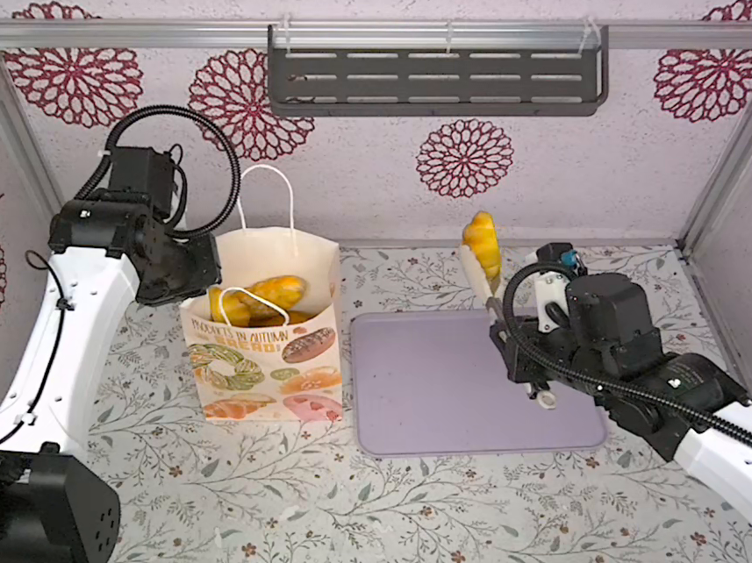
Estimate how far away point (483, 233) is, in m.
0.823
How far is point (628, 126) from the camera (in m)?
1.097
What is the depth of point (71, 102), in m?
1.049
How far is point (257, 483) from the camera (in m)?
0.938
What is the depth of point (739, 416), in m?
0.507
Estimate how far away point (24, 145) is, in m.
1.074
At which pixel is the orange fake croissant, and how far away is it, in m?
(284, 288), 0.923 m
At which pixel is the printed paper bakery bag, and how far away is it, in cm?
(244, 370), 87.1 cm
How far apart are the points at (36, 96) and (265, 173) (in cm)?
46.5
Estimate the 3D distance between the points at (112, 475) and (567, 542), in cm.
64.4
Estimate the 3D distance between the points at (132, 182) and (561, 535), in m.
0.709
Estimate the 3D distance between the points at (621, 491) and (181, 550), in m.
0.617
